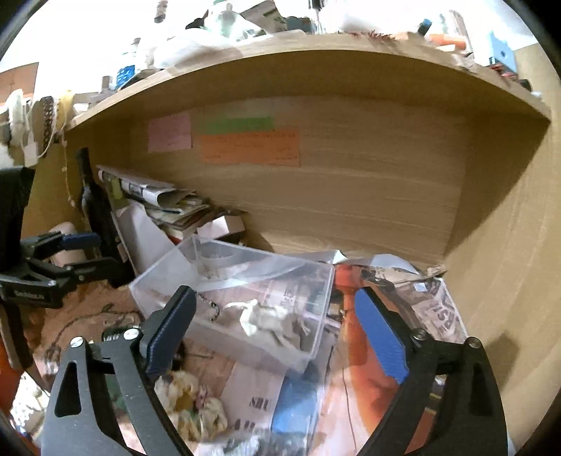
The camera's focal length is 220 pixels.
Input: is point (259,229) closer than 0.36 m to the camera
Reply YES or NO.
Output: NO
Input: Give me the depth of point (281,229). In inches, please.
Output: Estimated at 17.5 in.
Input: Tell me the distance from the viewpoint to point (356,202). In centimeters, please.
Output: Maybe 36.9 cm.
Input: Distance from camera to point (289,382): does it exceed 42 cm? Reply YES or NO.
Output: NO
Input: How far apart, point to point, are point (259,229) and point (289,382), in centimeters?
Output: 31.4 cm or so.
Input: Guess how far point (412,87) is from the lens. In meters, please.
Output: It's about 0.168 m away.
